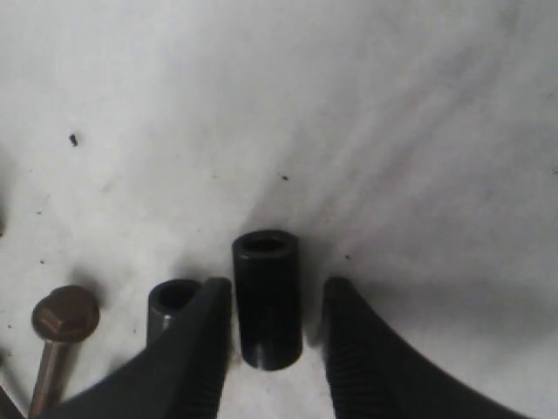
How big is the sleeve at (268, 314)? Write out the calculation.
True span ≈ 3.8 cm
Endpoints: (264, 229), (271, 370)
Span in pixels = √((271 - 264)² + (370 - 229)²) = 141 px
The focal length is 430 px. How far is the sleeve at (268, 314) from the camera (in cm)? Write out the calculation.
Depth = focal length · true span / span in pixels = 430 · 3.8 / 141 = 11.6 cm
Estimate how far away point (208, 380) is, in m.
0.090
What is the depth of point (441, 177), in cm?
10.5
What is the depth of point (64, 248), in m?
0.149
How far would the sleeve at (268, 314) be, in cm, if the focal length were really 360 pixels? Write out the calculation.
Depth = focal length · true span / span in pixels = 360 · 3.8 / 141 = 9.7 cm
